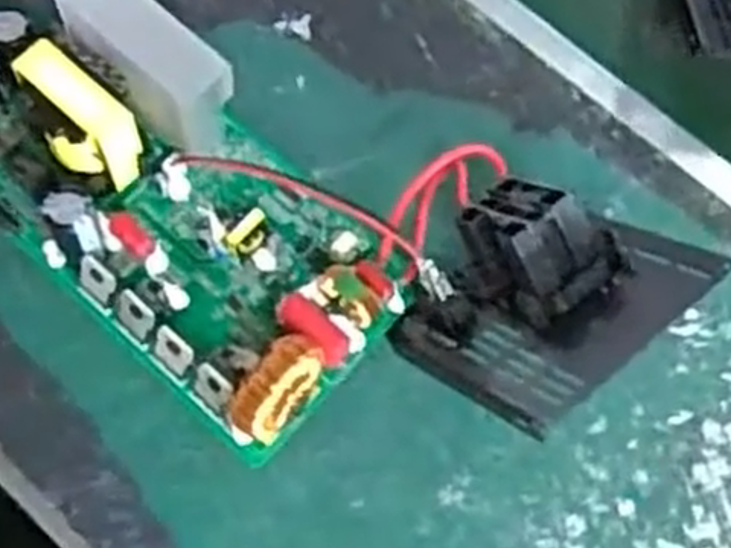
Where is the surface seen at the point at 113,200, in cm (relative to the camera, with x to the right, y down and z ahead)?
(-9.8, -2.9, 43.1)

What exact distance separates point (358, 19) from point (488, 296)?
0.148m

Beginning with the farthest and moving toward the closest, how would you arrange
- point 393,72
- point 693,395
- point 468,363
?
point 393,72, point 693,395, point 468,363

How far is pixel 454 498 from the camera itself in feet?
1.349

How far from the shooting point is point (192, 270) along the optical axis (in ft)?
1.402

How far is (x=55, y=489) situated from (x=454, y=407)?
0.149 metres

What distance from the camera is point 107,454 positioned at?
408 mm

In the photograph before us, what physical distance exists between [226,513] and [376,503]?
5.4 cm

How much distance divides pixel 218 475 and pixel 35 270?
0.347 feet

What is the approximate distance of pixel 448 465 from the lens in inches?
16.36

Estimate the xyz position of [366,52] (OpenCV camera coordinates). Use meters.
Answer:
(0.000, -0.097, 0.483)

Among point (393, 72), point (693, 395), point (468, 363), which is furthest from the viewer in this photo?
point (393, 72)

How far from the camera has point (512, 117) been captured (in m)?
0.469

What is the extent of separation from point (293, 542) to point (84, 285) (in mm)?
120

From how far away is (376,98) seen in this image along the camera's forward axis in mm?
473

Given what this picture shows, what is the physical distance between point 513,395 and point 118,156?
0.551 ft

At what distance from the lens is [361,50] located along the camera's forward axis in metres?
0.483

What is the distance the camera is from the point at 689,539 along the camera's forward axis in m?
0.414

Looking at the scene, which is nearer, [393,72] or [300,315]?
[300,315]

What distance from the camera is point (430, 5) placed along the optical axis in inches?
19.35

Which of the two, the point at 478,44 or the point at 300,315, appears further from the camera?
the point at 478,44

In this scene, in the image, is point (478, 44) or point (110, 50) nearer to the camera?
point (110, 50)

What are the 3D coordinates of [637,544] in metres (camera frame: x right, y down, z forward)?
(0.097, 0.096, 0.412)
